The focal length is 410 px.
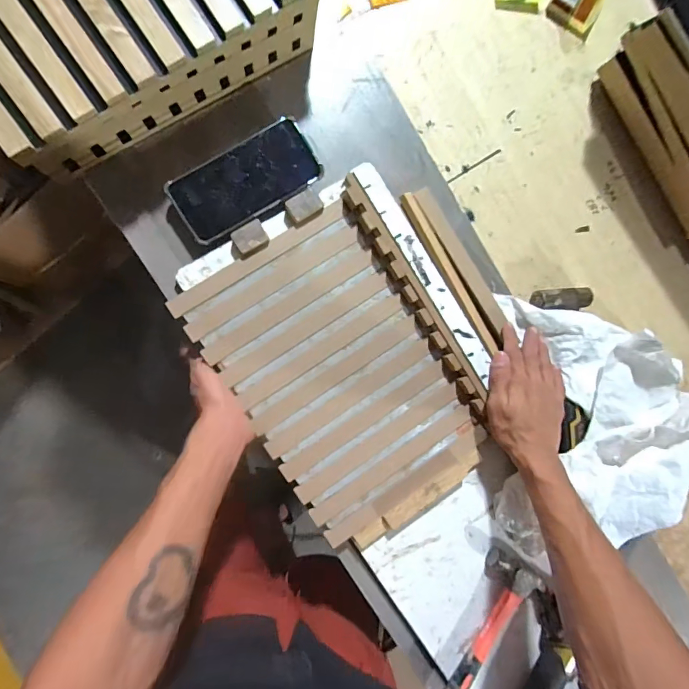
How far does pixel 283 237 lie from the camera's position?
46.6 cm

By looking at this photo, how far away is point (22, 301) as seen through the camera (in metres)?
1.064

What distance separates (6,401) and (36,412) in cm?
7.7

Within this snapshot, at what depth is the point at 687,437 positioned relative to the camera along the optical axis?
1.586ft

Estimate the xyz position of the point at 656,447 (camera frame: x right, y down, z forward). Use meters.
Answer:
(0.384, 0.126, 0.498)

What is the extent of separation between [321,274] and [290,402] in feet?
0.501

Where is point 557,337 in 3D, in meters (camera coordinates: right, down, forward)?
(0.277, -0.009, 0.527)

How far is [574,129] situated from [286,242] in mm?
430

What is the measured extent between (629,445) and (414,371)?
27.9cm

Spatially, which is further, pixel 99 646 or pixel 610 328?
pixel 610 328

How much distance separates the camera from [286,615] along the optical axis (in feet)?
1.622

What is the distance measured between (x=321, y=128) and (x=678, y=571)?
2.596 feet

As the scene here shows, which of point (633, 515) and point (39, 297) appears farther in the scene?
point (39, 297)

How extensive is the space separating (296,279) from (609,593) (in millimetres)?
410

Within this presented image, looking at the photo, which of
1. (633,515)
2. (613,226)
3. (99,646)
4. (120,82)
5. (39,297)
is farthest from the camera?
(39,297)

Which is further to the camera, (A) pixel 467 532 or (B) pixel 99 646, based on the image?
(A) pixel 467 532

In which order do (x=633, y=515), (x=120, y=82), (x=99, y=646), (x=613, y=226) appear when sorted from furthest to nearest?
(x=613, y=226) > (x=633, y=515) > (x=120, y=82) > (x=99, y=646)

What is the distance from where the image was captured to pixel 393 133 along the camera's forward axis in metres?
0.509

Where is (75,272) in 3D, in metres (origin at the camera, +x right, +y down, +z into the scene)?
(-0.731, -0.197, 1.100)

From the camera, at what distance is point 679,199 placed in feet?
1.807

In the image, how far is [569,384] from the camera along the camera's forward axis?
0.520m

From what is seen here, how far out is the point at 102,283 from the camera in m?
1.138

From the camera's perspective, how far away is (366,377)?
481 millimetres
